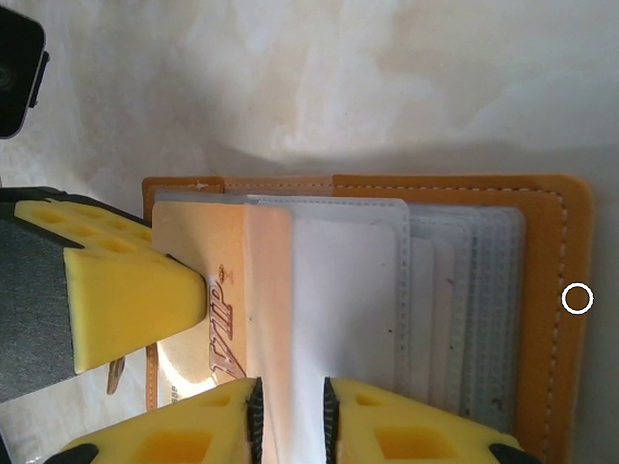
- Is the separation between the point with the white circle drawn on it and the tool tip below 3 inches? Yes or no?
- yes
